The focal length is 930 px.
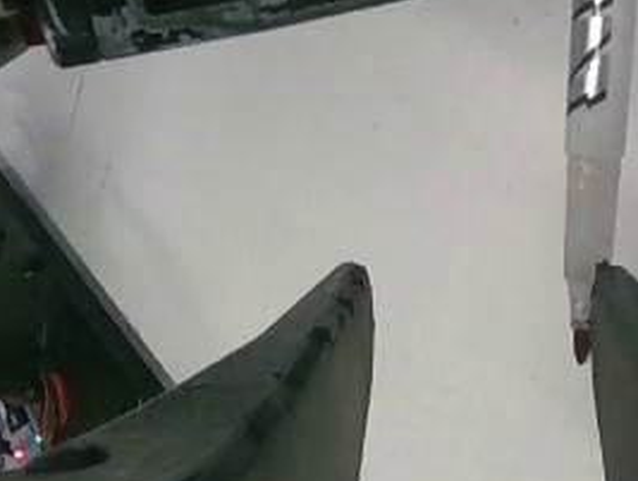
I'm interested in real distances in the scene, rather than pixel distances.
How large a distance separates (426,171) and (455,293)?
0.036 meters

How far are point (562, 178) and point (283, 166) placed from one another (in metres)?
0.116

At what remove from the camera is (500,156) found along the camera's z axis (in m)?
0.242

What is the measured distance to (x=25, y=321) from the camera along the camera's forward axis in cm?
43.0

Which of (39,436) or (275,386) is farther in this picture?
(39,436)

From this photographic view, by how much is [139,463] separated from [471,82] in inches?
7.50

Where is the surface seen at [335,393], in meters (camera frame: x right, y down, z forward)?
(0.002, 0.018, 0.112)

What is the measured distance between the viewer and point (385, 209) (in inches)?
10.94

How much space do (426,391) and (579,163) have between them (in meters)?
0.136

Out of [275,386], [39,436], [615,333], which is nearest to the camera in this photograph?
[275,386]

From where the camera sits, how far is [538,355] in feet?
0.767

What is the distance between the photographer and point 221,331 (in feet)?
1.147

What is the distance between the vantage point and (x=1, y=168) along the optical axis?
50.5cm

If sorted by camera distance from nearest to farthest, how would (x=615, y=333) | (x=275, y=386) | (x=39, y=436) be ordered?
(x=275, y=386) < (x=615, y=333) < (x=39, y=436)

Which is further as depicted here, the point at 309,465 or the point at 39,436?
the point at 39,436

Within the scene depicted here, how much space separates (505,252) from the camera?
241 millimetres

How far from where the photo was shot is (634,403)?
102 millimetres

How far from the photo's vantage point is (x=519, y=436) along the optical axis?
240 mm

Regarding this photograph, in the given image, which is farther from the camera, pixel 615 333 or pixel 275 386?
pixel 615 333

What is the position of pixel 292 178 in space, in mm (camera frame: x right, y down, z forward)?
(-8, -21, 314)

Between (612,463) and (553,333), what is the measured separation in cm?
11.4

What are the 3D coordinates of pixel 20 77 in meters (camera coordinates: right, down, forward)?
(-0.145, -0.081, 0.487)

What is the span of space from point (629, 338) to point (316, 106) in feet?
0.679
